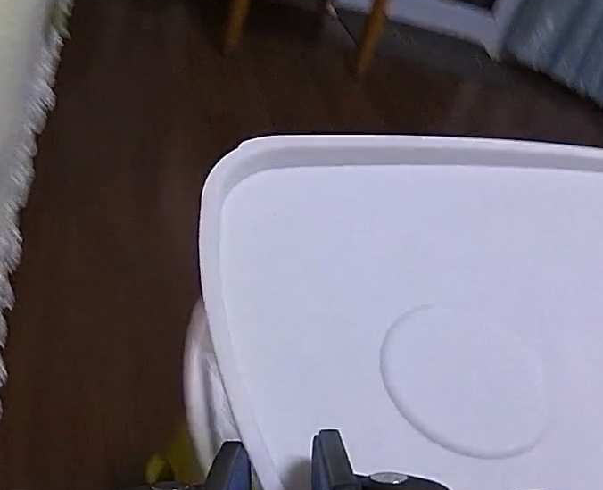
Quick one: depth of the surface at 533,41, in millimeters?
Around 2133mm.

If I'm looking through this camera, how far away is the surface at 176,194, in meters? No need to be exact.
Looks like 1.07m.

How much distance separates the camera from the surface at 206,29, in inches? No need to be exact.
It's 65in away.

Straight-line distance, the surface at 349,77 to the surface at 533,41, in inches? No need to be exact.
It's about 34in.

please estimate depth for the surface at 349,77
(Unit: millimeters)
It's roughly 1656mm from the lens.

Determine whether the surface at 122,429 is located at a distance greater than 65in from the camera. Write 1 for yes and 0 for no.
0

